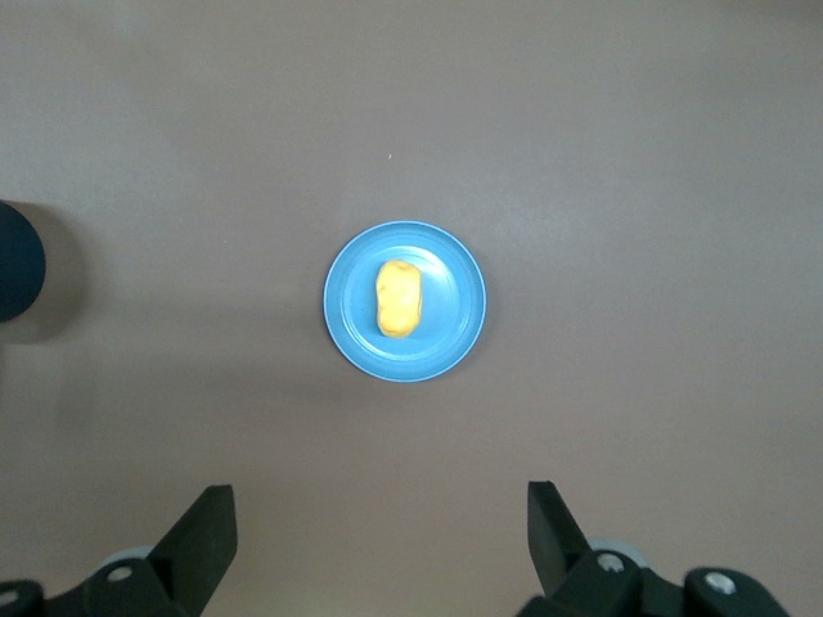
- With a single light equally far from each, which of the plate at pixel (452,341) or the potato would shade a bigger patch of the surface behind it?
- the plate
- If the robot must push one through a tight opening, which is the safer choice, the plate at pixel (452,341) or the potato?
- the potato
